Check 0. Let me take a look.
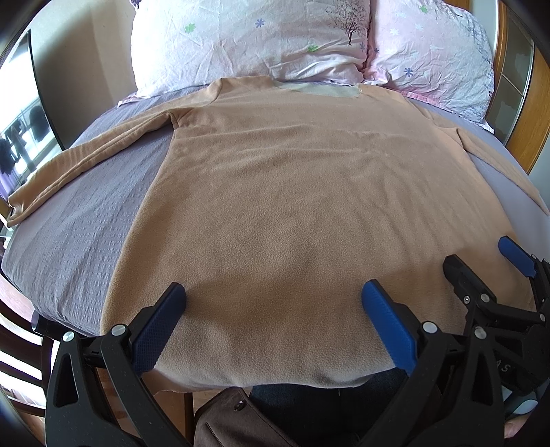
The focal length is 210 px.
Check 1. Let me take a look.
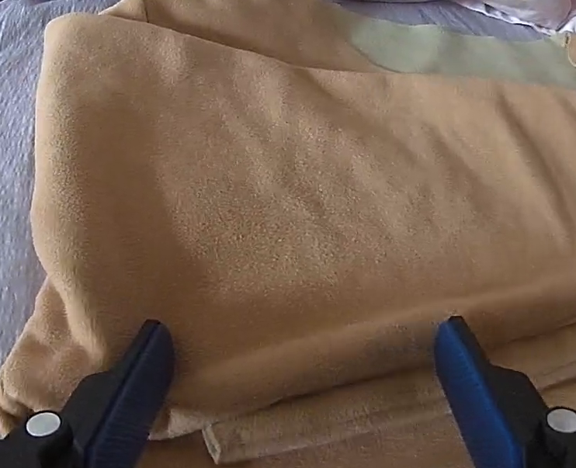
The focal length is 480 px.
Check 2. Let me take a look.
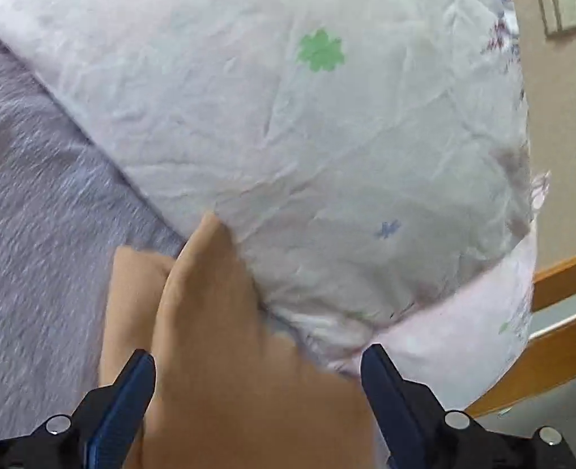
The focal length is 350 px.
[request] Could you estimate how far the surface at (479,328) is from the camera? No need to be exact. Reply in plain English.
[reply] 48 cm.
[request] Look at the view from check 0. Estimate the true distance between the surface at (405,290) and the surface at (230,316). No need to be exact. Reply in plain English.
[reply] It's about 9 cm.
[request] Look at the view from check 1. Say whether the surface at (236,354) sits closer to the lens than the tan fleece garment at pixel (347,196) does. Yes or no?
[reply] yes
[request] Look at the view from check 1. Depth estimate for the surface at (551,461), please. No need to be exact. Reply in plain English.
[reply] 7 cm from the camera.
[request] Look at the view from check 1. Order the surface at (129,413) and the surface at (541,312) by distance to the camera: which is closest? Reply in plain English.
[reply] It looks like the surface at (129,413) is nearer.
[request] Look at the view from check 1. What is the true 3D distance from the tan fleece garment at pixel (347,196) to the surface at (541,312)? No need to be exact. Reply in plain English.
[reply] 7 cm
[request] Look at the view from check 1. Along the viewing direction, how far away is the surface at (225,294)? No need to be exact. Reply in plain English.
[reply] That's 13 cm.
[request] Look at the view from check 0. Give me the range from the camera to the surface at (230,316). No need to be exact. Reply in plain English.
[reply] It's roughly 9 cm from the lens.
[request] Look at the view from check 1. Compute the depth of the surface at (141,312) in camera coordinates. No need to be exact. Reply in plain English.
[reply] It's roughly 12 cm from the lens.
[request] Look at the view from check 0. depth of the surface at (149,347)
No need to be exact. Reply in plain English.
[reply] Approximately 6 cm.
